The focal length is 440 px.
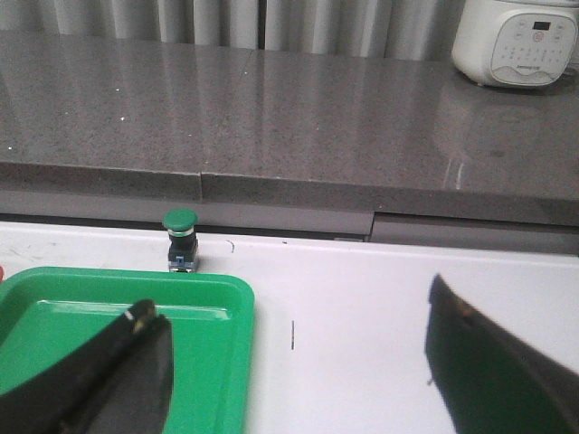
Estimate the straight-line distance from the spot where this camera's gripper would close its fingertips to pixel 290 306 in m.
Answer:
0.395

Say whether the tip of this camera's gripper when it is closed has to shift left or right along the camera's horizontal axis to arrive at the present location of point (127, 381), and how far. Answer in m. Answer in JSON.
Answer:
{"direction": "left", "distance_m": 0.035}

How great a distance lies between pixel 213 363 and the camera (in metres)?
0.430

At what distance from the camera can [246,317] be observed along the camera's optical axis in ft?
1.468

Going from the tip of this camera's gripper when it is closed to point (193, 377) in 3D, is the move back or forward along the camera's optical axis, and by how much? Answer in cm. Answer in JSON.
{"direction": "forward", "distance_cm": 29.9}

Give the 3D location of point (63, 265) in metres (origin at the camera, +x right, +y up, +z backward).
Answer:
(-0.267, -0.071, -0.538)

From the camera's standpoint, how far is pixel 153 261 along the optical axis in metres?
0.554

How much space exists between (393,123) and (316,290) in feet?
1.152

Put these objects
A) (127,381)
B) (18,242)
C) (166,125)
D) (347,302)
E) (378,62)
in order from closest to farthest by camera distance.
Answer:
(127,381)
(347,302)
(18,242)
(166,125)
(378,62)

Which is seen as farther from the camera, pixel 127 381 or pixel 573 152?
pixel 573 152

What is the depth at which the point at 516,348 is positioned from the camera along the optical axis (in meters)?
0.084

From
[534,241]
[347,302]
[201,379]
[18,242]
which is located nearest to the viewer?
[201,379]

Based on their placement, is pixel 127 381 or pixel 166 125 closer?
pixel 127 381

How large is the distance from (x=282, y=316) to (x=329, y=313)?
2.08 inches

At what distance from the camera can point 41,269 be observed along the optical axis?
483 mm

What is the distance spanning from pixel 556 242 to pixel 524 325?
17.2cm

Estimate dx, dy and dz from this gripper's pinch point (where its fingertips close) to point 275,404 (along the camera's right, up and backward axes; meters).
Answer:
(-0.013, -0.145, -0.284)

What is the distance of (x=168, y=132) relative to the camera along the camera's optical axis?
2.141 feet

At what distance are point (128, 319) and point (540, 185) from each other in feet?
1.988

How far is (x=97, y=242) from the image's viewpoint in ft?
1.903

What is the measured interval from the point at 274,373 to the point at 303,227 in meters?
0.227

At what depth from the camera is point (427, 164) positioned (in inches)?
24.24

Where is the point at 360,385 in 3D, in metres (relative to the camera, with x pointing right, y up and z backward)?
(0.070, -0.169, -0.422)

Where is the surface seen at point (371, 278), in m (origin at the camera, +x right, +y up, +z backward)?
(0.104, -0.089, -0.550)

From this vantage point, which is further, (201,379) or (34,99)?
(34,99)

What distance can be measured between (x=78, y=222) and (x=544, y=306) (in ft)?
1.966

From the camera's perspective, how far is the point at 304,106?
78.6 cm
